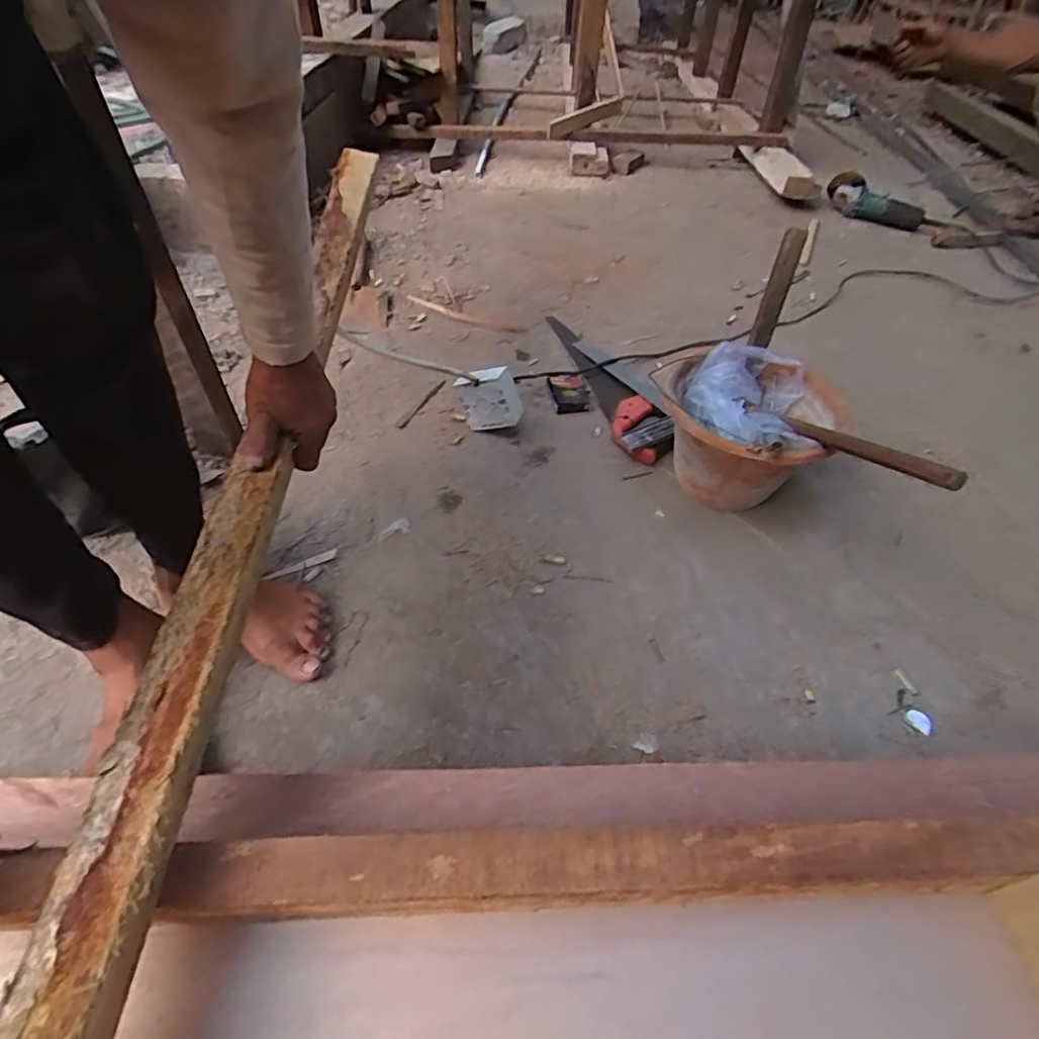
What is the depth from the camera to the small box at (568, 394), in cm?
106.7
